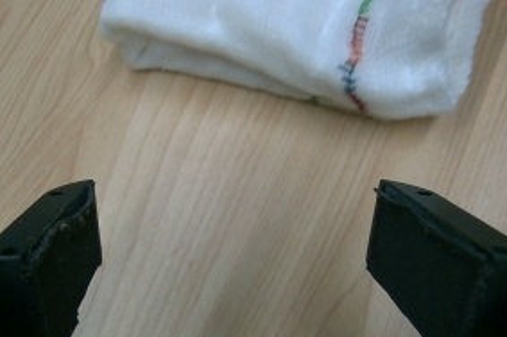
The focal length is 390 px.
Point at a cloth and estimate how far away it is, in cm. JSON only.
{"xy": [369, 58], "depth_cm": 13.0}
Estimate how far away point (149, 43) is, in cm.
16.4
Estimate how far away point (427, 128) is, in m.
0.14
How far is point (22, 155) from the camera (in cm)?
18.1
